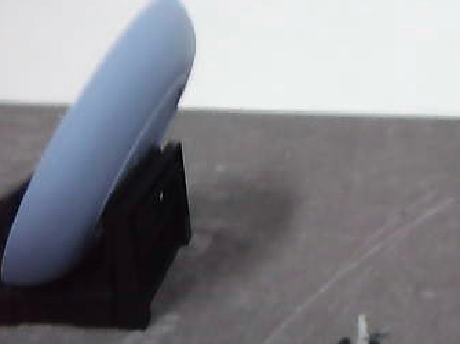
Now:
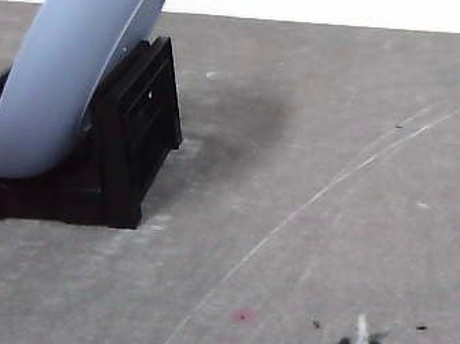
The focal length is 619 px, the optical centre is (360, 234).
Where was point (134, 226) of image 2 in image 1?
[143, 327]
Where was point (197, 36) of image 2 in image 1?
[207, 131]
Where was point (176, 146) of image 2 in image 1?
[186, 242]
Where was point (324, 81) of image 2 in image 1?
[329, 171]
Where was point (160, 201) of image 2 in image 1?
[170, 300]
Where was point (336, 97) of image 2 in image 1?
[342, 185]
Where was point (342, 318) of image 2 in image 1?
out of view
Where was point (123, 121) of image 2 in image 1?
[134, 227]
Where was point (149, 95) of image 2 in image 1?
[160, 196]
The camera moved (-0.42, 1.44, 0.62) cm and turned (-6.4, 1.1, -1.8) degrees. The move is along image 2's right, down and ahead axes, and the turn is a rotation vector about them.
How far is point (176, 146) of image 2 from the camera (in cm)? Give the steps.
Same point in image 1: (186, 242)
Lens distortion: small
Without the rotation = (186, 242) rotated by (6.4, -1.1, 1.8) degrees = (173, 167)
Disparity in y = 167 - 146 = 21 px
Pixels from centre = 167 - 234 = -67 px
Depth = (focal length * move down - pixels from centre * move ahead) / disparity = (619 * 1.44 - (-67) * 0.62) / 21 = (891.36 - (-41.54)) / 21 = 932.9 / 21 = 44.4 cm
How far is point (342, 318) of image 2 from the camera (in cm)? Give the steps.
Same point in image 1: out of view, so can't triangulate
Depth by eye ~ 31.4 cm
